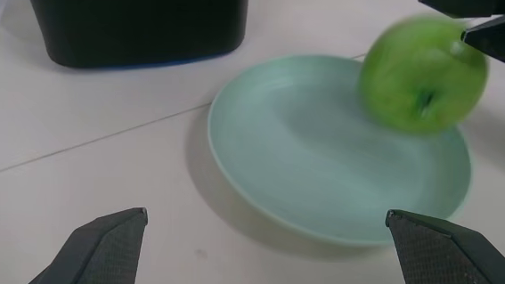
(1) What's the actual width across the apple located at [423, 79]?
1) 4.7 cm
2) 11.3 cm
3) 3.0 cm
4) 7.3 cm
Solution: 4
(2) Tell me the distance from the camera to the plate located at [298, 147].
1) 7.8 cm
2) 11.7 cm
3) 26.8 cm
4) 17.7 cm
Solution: 3
